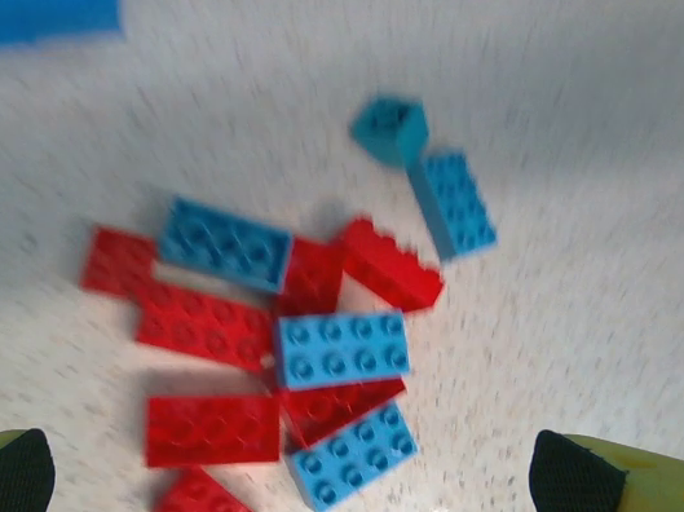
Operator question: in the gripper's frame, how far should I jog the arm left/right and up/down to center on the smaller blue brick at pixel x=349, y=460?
right: 30 mm, then down: 127 mm
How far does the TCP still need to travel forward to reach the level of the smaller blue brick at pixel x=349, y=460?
116 mm
